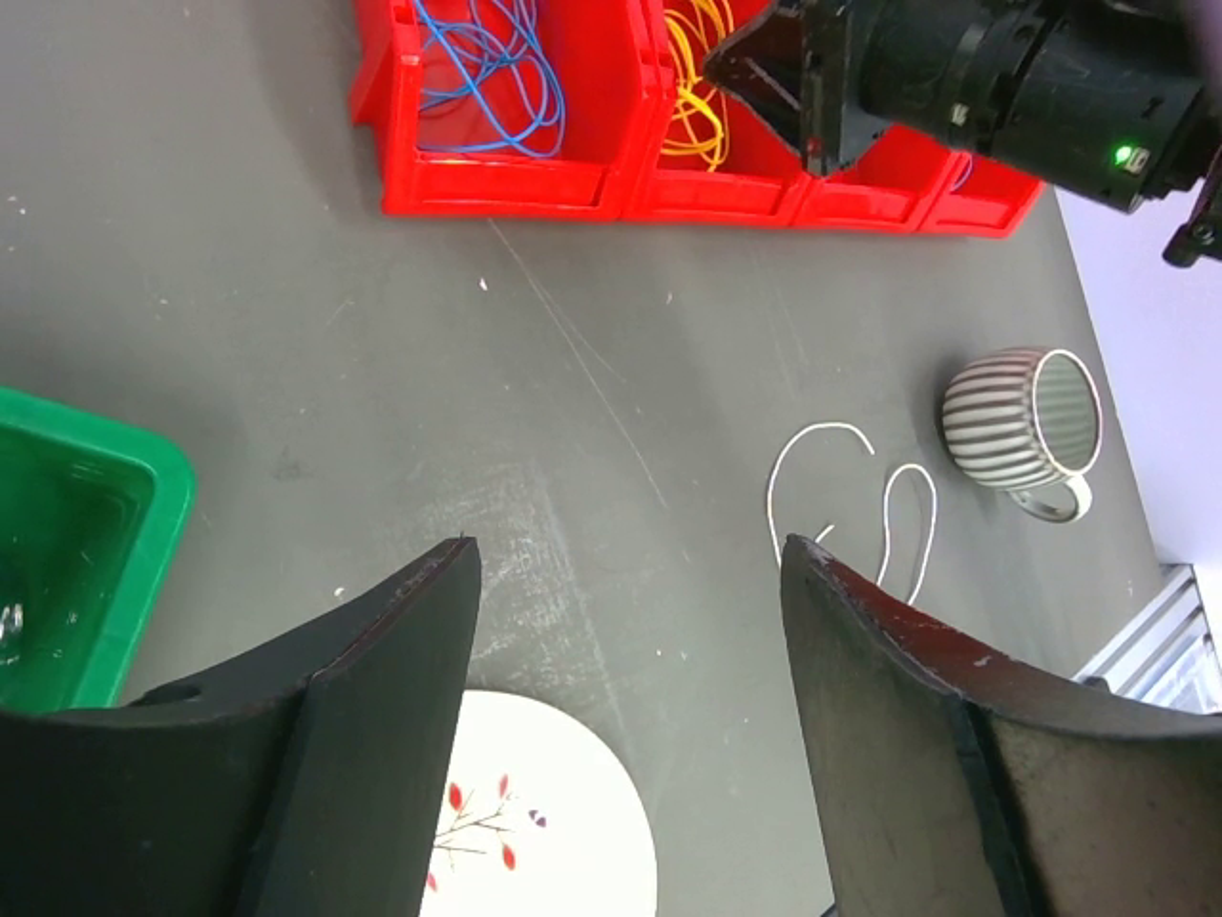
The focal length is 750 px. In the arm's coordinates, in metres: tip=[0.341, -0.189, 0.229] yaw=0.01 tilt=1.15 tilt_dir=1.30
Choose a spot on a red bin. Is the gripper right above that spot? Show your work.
Red bin: pixel (499, 188)
Where the gripper would land: (377, 584)
Offset right in the image ~ 0.030 m
Offset up in the image ~ 0.174 m
Image right, in the arm's axes = (cos(yaw), sin(yaw)) = (cos(0.01), sin(0.01)) = (1.000, 0.010)
Image up, in the arm's axes = (-sin(yaw), cos(yaw)) = (-0.010, 1.000)
Move = offset right * image right + offset up * image up = 0.030 * (1.000, 0.010) + 0.174 * (-0.010, 1.000) = (0.028, 0.174) m
New position = tip + move = (0.341, -0.189) + (0.028, 0.174) = (0.369, -0.015) m
Length of the move = sqrt(0.028**2 + 0.174**2) = 0.176 m
Lined up (within 0.02 m)? 0.176 >= 0.02, so no
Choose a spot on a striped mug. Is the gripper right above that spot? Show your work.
Striped mug: pixel (1032, 426)
Where the gripper would land: (377, 584)
Offset right in the image ~ 0.390 m
Offset up in the image ~ 0.106 m
Image right, in the arm's axes = (cos(yaw), sin(yaw)) = (cos(0.01), sin(0.01)) = (1.000, 0.010)
Image up, in the arm's axes = (-sin(yaw), cos(yaw)) = (-0.010, 1.000)
Move = offset right * image right + offset up * image up = 0.390 * (1.000, 0.010) + 0.106 * (-0.010, 1.000) = (0.389, 0.110) m
New position = tip + move = (0.341, -0.189) + (0.389, 0.110) = (0.730, -0.079) m
Length of the move = sqrt(0.389**2 + 0.110**2) = 0.404 m
Lined up (within 0.02 m)? 0.404 >= 0.02, so no
